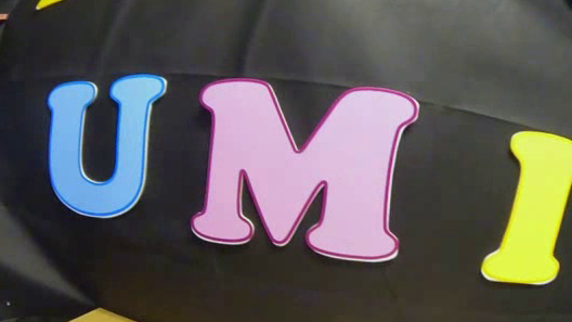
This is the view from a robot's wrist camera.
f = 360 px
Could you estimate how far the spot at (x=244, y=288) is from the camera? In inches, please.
Looks like 23.4 inches.
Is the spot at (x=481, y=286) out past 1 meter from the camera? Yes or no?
no
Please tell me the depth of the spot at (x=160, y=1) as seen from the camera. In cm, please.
It's about 63.2 centimeters away.
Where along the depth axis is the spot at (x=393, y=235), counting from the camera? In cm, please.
Approximately 52.4 centimeters.
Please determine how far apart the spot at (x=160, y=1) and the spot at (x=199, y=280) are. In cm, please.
The distance is about 64.3 centimeters.
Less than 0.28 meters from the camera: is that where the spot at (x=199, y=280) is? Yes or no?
no
